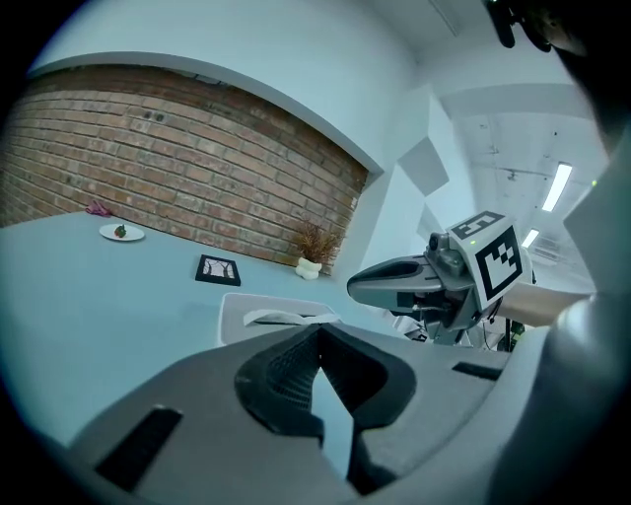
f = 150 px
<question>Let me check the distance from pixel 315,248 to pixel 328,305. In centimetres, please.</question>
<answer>Approx. 23.6cm.</answer>
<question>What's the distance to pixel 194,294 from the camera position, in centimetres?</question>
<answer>Approx. 24.8cm.</answer>
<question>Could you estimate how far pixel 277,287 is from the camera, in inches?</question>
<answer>Approx. 17.8in.</answer>
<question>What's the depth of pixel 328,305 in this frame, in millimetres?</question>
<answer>Approx. 472mm.</answer>
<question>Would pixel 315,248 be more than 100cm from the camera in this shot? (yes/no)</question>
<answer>No.</answer>
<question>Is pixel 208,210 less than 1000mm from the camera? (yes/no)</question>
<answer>Yes.</answer>
